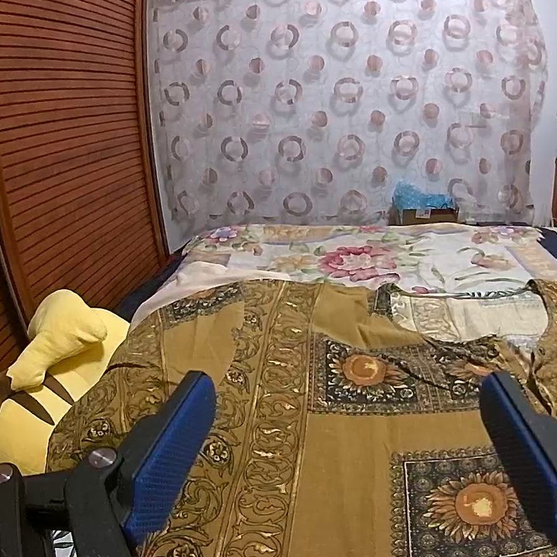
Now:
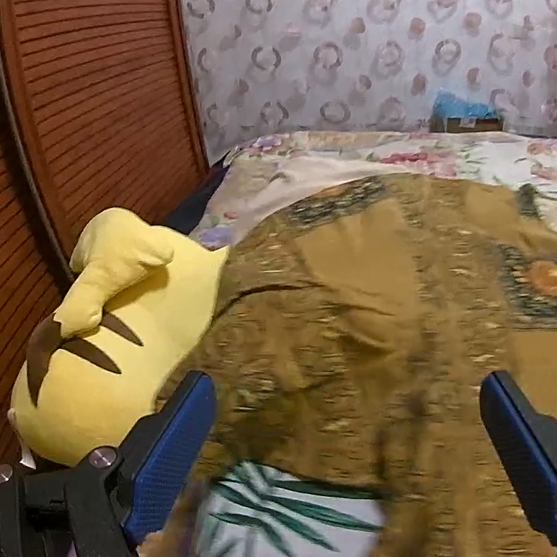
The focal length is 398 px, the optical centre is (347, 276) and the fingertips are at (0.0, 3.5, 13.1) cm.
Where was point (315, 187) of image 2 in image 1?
[192, 289]
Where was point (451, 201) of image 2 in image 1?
[300, 303]
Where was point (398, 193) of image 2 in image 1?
[249, 297]
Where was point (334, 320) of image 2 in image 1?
[156, 390]
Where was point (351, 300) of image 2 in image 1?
[171, 378]
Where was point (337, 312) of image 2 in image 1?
[159, 385]
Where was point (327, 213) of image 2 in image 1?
[193, 312]
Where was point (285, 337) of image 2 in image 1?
[125, 398]
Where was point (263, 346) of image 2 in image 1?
[111, 402]
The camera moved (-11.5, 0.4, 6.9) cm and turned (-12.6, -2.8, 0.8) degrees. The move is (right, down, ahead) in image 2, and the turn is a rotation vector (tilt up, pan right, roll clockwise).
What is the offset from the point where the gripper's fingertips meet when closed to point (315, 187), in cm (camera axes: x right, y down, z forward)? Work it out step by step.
In image 1: (192, 289)
Lens distortion: too large to triangulate
Depth by eye: about 32.0 cm
Right of the camera = (x - centre x) * depth / focal length = (315 - 347) * 32.0 / 398 = -2.6 cm
Down from the camera = (y - centre y) * depth / focal length = (187 - 276) * 32.0 / 398 = -7.2 cm
From the fingertips = (right, down, depth) - fingertips = (-2.6, -7.2, 32.0) - (0.0, 3.5, 13.1) = (-2.6, -10.7, 18.9) cm
If I closed now, would that point be between the fingertips? no
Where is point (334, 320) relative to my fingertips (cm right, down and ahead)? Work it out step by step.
In image 1: (156, 390)
Lens distortion: too large to triangulate
Depth by eye: about 20.0 cm
Right of the camera = (x - centre x) * depth / focal length = (334 - 347) * 20.0 / 398 = -0.7 cm
Down from the camera = (y - centre y) * depth / focal length = (320 - 276) * 20.0 / 398 = 2.2 cm
From the fingertips = (right, down, depth) - fingertips = (-0.7, 2.2, 20.0) - (0.0, 3.5, 13.1) = (-0.7, -1.3, 6.9) cm
If I closed now, would that point be between the fingertips? no
